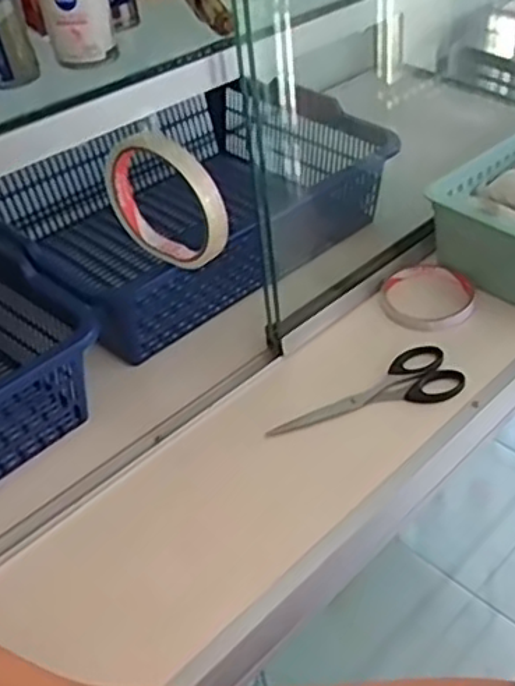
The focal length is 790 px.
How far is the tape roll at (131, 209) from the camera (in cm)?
49.8
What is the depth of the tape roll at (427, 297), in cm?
69.0
